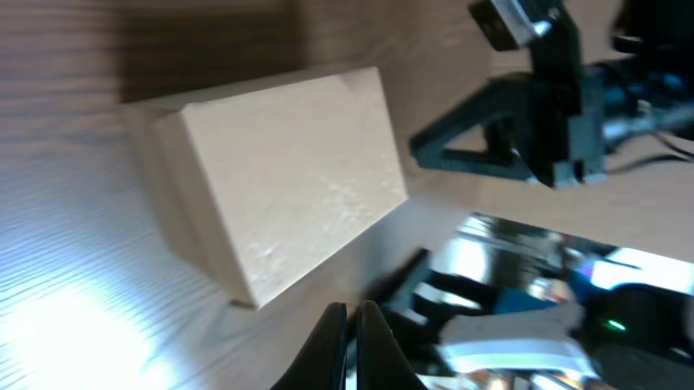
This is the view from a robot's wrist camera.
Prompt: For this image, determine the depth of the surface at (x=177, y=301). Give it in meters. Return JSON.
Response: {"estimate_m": 0.331}

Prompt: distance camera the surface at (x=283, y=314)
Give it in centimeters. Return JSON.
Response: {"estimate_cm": 45.3}

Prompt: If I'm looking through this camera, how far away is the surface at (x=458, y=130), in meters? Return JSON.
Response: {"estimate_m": 0.232}

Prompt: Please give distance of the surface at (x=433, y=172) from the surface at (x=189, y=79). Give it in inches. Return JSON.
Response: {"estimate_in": 20.7}

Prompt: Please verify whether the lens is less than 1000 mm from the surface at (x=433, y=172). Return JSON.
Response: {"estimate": true}

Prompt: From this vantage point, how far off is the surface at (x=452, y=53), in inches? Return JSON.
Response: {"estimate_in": 26.8}

